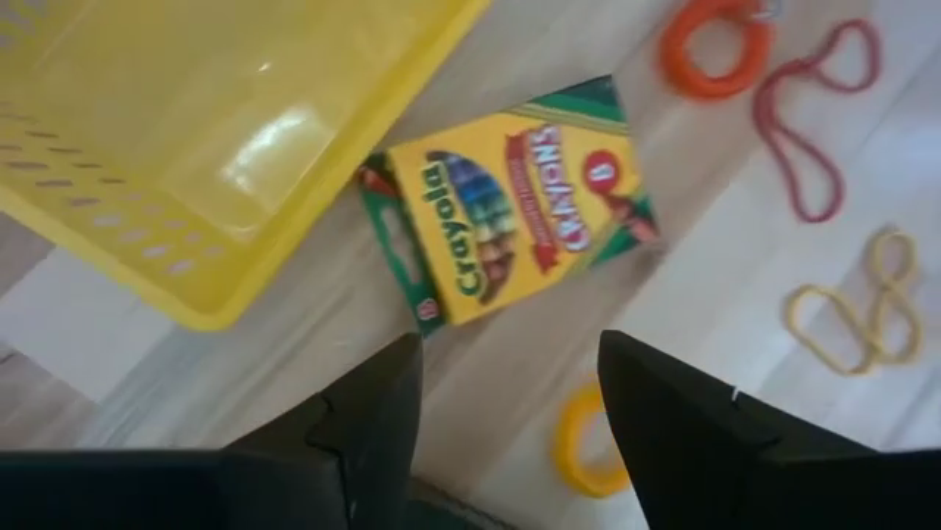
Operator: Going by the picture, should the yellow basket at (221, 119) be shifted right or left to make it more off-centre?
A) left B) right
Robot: A
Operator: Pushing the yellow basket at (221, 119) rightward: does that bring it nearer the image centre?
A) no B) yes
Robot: B
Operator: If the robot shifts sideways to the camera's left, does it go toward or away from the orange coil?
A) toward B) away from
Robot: B
